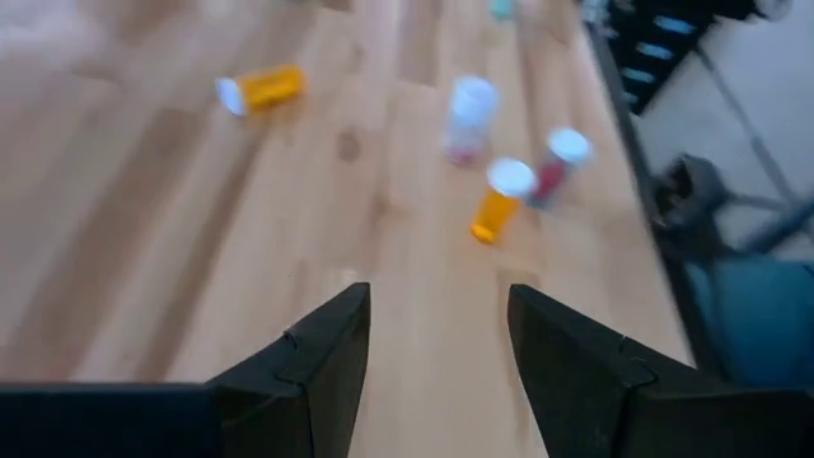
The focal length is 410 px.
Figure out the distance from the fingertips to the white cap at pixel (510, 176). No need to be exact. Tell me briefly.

The gap is 0.16 m.

